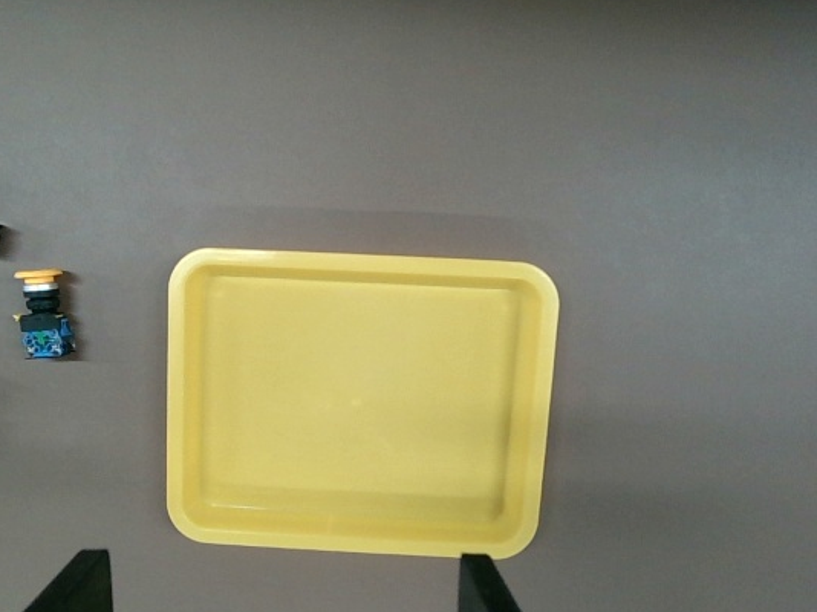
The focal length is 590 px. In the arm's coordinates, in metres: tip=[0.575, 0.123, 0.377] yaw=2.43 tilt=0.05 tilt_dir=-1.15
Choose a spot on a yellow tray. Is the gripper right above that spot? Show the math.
Yellow tray: at (360, 397)
Where the gripper would land: (335, 379)
Gap right in the image ≈ 0.022 m
Gap up in the image ≈ -0.017 m
Image right, in the arm's axes = (cos(yaw), sin(yaw)) = (cos(2.43), sin(2.43)) = (-0.757, 0.653)
Image up, in the arm's axes = (-sin(yaw), cos(yaw)) = (-0.653, -0.757)
Move = gap right · image right + gap up · image up = 0.022 · (-0.757, 0.653) + (-0.017) · (-0.653, -0.757) = (-0.006, 0.027) m
New position = tip + move = (0.575, 0.123) + (-0.006, 0.027) = (0.569, 0.150) m
Distance to move = √((-0.006)² + 0.027²) = 0.028 m
Lined up (within 0.02 m)? 0.028 ≥ 0.02, so no
